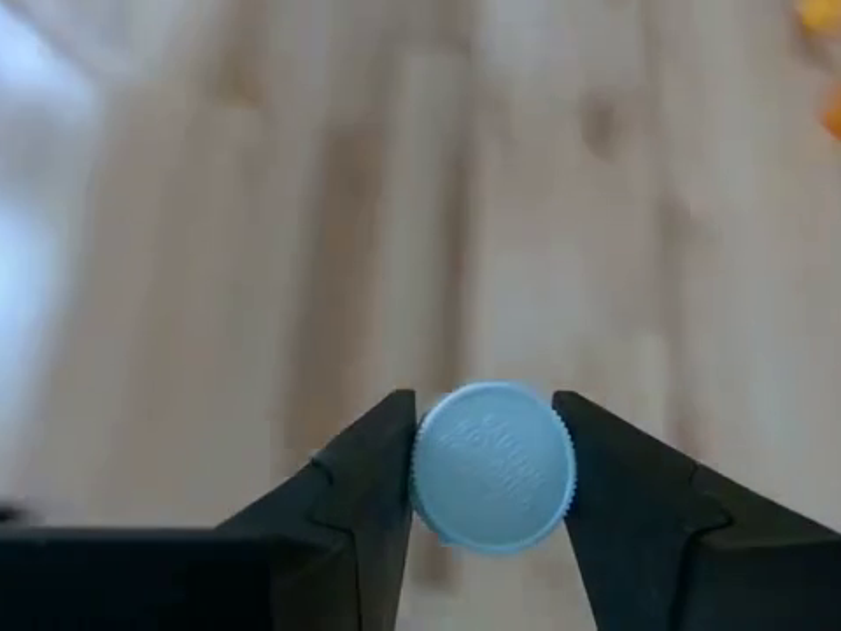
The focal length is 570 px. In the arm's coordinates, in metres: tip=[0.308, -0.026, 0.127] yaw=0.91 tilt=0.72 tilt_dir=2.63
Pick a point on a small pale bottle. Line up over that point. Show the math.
Small pale bottle: at (491, 468)
Going straight down, the gripper lands at: (494, 419)
Offset right in the image ≈ 0.001 m
Offset up in the image ≈ -0.011 m
Image right, in the arm's axes = (cos(yaw), sin(yaw)) = (cos(0.91), sin(0.91)) = (0.614, 0.790)
Image up, in the arm's axes = (-sin(yaw), cos(yaw)) = (-0.790, 0.614)
Move = offset right · image right + offset up · image up = 0.001 · (0.614, 0.790) + (-0.011) · (-0.790, 0.614) = (0.009, -0.006) m
Goal = tip + move = (0.308, -0.026) + (0.009, -0.006) = (0.317, -0.032) m
Length of the move = √(0.009² + (-0.006)²) = 0.011 m
Lined up before the move (within 0.02 m)? 0.011 < 0.02, so yes
